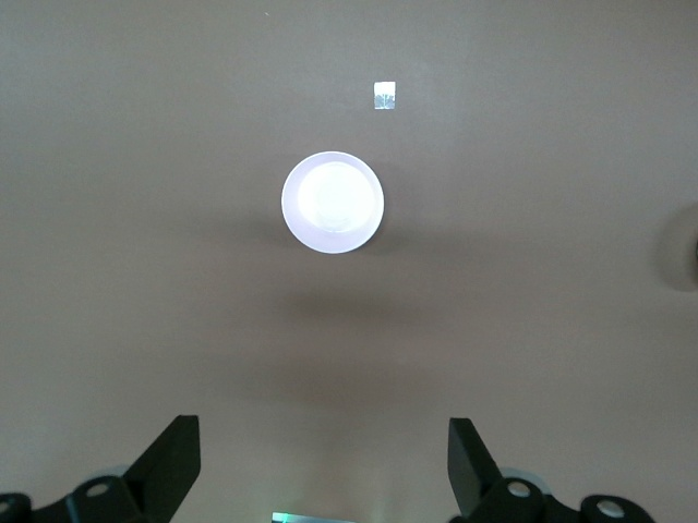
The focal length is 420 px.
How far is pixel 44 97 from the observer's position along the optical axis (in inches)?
20.30

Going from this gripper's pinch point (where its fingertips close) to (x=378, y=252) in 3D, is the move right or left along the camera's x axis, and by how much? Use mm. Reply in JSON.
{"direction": "right", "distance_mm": 45}

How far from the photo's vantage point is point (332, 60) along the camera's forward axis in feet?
1.618

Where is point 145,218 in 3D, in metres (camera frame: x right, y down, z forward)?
(-0.270, -0.062, 0.549)

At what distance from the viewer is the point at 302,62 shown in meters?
0.495

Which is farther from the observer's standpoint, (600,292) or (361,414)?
(361,414)

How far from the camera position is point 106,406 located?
2.064 feet

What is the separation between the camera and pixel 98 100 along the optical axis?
0.514 m

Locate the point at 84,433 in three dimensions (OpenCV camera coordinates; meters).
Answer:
(-0.410, 0.256, 0.641)

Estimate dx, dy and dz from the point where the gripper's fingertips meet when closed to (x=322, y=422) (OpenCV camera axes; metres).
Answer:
(-0.034, 0.167, 0.456)

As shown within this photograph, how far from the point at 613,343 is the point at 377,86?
45.9 centimetres

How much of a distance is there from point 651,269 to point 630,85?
22.9 cm

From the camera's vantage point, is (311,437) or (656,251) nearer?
(656,251)

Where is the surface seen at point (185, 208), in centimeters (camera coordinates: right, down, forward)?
(-21.5, -7.4, 54.4)

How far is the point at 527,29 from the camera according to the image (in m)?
0.475

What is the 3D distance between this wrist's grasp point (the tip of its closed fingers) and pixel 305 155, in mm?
413

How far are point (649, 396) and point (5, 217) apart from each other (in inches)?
35.81

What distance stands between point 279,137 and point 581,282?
16.89 inches

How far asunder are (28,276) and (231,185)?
0.316 metres

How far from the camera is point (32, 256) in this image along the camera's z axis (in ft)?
1.866

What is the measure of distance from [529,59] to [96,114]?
0.524 meters

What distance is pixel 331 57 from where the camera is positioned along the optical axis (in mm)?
492

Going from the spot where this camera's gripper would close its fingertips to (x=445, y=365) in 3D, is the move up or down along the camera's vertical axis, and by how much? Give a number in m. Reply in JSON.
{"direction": "down", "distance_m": 0.076}

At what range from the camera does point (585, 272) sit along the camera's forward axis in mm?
545
